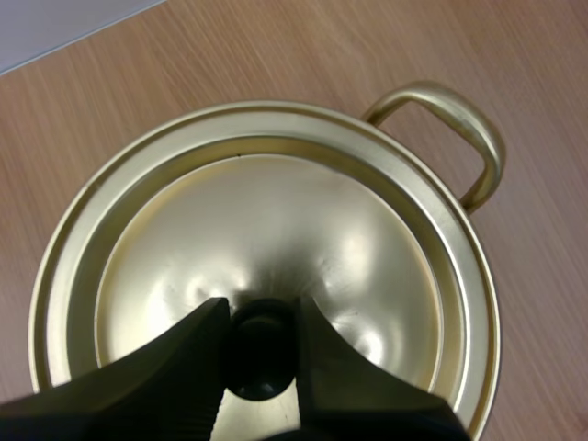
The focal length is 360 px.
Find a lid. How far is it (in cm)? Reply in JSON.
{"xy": [243, 202], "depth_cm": 14.6}
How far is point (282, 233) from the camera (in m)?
0.144
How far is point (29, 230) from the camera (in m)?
0.216
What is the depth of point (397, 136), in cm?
21.0
